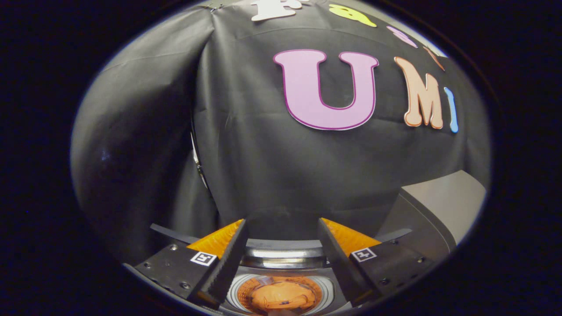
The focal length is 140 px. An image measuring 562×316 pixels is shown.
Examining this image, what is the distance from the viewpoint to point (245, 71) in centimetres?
26.6

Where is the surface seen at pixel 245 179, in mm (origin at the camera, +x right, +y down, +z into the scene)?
(-101, 47, 361)

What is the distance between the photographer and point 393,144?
0.306m

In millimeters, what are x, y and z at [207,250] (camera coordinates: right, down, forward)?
(-59, 76, 79)

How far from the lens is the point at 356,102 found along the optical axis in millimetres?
280

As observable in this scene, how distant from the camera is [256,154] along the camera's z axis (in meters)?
0.345

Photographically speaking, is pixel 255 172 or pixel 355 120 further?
pixel 255 172

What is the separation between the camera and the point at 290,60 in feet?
0.813

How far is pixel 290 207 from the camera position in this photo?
0.382m

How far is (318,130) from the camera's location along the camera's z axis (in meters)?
0.322

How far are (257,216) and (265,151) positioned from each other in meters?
0.217

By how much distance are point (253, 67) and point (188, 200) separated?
413 millimetres

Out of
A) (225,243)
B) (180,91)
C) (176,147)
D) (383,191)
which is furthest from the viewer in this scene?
(383,191)

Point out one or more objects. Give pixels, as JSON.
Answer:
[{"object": "grey slab", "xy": [443, 206]}, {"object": "orange garment", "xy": [283, 294]}]

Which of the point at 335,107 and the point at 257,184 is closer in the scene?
the point at 335,107

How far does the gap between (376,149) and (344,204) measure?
0.194 meters

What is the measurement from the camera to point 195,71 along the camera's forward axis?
0.744 ft

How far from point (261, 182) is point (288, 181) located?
6.9 centimetres
